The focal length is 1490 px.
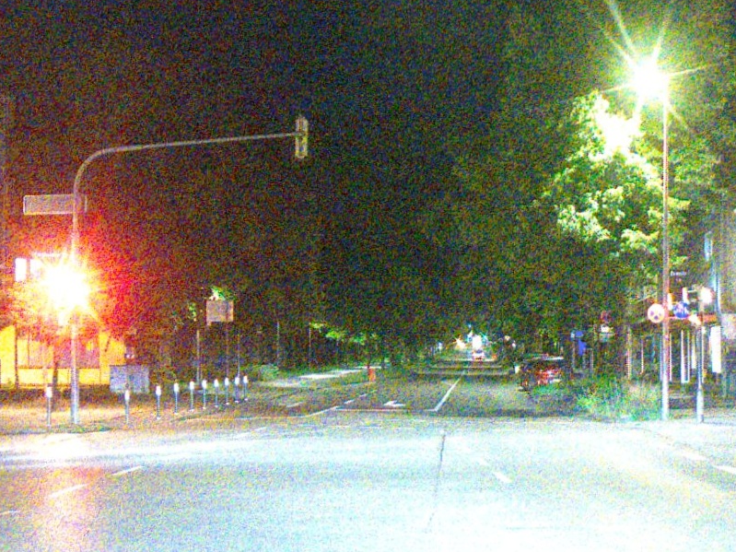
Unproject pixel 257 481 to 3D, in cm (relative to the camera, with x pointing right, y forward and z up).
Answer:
(-133, 1794, -236)

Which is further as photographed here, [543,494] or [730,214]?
[730,214]

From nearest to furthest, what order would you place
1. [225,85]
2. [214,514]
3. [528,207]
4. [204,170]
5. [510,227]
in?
[214,514], [528,207], [510,227], [204,170], [225,85]

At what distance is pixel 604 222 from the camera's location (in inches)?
1538

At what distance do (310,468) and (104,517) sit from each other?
6.75 m

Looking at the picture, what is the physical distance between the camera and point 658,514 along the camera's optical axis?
14.5m

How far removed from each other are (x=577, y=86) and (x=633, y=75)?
3.37m

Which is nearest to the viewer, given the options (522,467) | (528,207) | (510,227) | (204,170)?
(522,467)

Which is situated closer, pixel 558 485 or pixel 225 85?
pixel 558 485

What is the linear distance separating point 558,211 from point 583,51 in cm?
622

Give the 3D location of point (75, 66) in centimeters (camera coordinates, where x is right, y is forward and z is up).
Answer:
(-1180, 6126, 803)

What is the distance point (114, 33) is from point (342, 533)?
50994 millimetres

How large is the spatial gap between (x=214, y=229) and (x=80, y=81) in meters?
7.93

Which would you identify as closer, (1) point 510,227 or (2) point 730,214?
(1) point 510,227

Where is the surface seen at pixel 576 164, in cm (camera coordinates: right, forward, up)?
(565, 4031, 289)

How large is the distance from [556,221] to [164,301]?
79.4 feet

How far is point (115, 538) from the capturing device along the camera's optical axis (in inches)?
487

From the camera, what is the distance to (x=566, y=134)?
40.0 metres

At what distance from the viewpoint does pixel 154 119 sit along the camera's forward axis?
5902 centimetres

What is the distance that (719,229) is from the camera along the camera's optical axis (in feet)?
169

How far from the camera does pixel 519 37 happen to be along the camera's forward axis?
4071 cm

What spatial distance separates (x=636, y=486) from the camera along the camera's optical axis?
17.8 m

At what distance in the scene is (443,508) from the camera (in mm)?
14909
